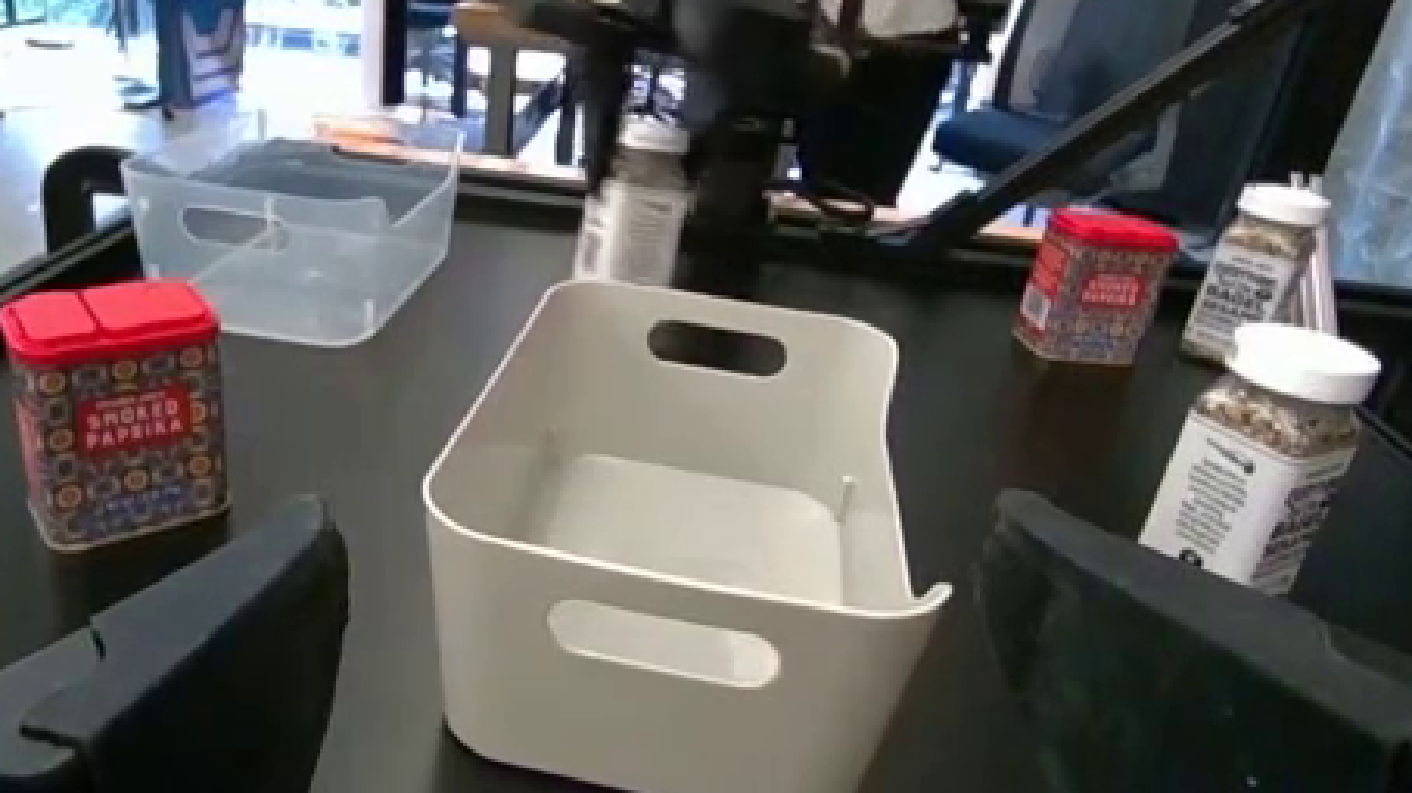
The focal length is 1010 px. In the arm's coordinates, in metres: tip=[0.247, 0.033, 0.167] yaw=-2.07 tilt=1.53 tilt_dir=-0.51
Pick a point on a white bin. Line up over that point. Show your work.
White bin: pixel (673, 536)
Going straight down, the gripper lands: below the picture
Gap right in the picture ≈ 0.050 m
Gap up in the picture ≈ 0.279 m
Picture right, in the arm's axes = (cos(yaw), sin(yaw)) = (cos(-2.07), sin(-2.07)) = (-0.479, -0.878)
Picture up, in the arm's axes = (-sin(yaw), cos(yaw)) = (0.878, -0.479)
Move = gap right × picture right + gap up × picture up = 0.050 × (-0.479, -0.878) + 0.279 × (0.878, -0.479) = (0.221, -0.178) m
New position = tip + move = (0.247, 0.033) + (0.221, -0.178) = (0.468, -0.145) m
Length of the move = √(0.221² + (-0.178)²) = 0.284 m
Lined up already (within 0.02 m)? 0.284 ≥ 0.02, so no
